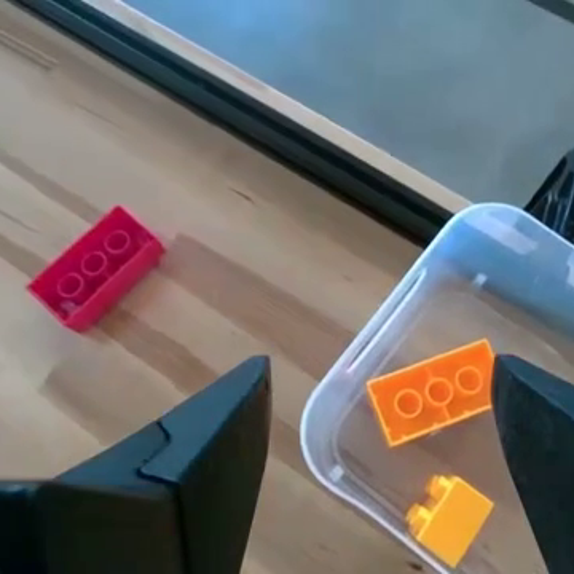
Query: Tapping the orange block at pixel column 429, row 396 on its right side as the camera sees it: will that move the orange block at pixel column 429, row 396 away from the red block at pixel column 110, row 257?
Result: no
Query: If every pixel's x is replaced by the image width minus x, which side of the orange block at pixel column 429, row 396 does the red block at pixel column 110, row 257 land on, right or left?
Result: right
Query: Working up from the photo's lower edge, would the yellow-orange block at pixel column 447, row 518 be met sooner than the red block at pixel column 110, row 257?
Result: yes
